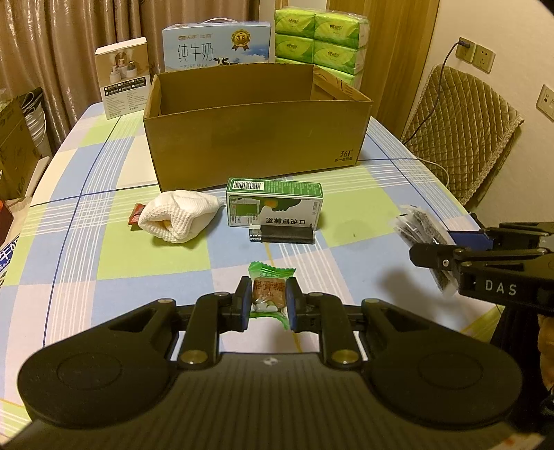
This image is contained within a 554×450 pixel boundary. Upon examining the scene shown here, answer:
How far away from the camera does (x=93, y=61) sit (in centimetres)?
101.3

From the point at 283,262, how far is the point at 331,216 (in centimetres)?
10.5

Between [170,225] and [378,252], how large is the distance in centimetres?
26.1

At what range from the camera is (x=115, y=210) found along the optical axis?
33.4 cm

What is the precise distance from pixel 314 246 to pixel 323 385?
269 millimetres

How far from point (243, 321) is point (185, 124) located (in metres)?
0.262

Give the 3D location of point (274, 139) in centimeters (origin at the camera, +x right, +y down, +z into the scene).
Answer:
(0.5, -11.2, 34.6)

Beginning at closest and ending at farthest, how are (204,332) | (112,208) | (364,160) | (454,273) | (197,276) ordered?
(204,332)
(454,273)
(197,276)
(112,208)
(364,160)

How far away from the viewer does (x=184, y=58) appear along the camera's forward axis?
1.743ft

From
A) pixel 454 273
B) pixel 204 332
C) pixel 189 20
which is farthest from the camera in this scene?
pixel 189 20

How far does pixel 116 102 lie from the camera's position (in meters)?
0.508

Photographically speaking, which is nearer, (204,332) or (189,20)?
(204,332)

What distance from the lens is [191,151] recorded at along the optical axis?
318 mm

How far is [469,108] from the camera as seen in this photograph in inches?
24.39

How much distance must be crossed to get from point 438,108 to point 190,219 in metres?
0.947

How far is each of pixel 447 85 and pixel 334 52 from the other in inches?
18.68

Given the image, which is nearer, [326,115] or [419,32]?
[326,115]

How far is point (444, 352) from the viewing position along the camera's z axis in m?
0.052

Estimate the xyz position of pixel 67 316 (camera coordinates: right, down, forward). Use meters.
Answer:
(-0.234, 0.112, 0.214)

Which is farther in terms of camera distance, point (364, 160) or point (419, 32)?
point (419, 32)

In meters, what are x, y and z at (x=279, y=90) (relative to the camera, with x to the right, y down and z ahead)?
(0.018, -0.275, 0.497)

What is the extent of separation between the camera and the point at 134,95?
52.1cm

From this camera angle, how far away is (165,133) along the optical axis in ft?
0.938
